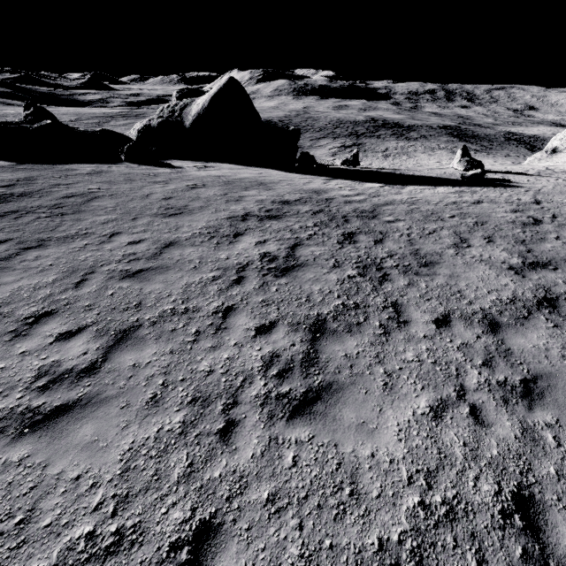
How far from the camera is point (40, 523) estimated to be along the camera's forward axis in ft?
11.3

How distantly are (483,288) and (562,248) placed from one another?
4962 mm

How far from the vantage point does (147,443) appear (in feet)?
13.9

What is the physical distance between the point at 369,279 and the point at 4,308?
900 centimetres

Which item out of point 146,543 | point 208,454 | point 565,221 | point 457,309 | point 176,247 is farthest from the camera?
point 565,221

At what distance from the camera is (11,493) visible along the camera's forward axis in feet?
12.0

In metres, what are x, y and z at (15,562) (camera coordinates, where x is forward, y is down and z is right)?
(3.15, 3.11, -2.98)

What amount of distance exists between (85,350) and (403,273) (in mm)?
8059

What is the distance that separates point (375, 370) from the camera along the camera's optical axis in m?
5.45

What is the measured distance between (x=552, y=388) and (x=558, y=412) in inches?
21.3

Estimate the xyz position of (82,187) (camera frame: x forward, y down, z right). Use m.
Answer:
(13.30, -4.51, -9.42)

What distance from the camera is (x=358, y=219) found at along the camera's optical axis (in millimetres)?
11602

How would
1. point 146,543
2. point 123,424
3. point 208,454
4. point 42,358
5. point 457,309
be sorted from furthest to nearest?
1. point 457,309
2. point 42,358
3. point 123,424
4. point 208,454
5. point 146,543

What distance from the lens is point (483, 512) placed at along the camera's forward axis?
3643 mm

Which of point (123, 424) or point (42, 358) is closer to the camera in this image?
point (123, 424)

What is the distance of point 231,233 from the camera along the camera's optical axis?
10055 millimetres

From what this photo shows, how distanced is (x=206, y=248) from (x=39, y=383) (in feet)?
17.6

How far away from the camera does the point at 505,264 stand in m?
8.82

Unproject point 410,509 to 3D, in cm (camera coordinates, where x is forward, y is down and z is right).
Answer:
(364, 292, 165)

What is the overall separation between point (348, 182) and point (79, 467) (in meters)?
17.8

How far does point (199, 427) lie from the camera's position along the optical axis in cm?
445

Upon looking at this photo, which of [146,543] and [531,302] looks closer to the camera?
[146,543]

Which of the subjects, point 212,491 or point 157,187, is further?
point 157,187
